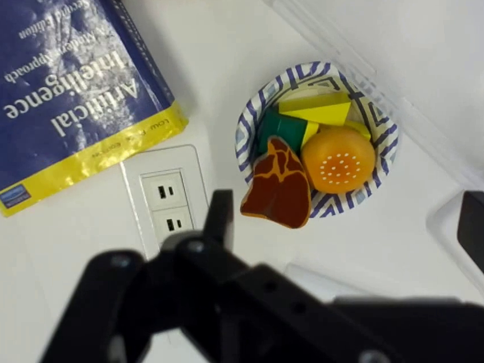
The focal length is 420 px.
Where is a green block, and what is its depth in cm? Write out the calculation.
Location: (277, 124)
Opposite edges: (257, 129), (302, 141)
Span in the image = √((302 - 257)² + (141 - 129)²) = 47 px
True span ≈ 4.3 cm
Distance from the camera = focal length × true span / span in the image = 420 × 4.3 / 47 = 38.4 cm
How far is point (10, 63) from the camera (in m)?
0.335
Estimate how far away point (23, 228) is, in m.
0.432
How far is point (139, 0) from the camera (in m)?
0.363
